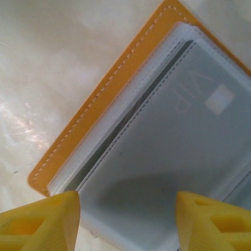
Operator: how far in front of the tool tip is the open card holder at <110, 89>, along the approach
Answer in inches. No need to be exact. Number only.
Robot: 1
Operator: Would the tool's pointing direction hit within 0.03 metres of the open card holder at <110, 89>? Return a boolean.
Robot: false
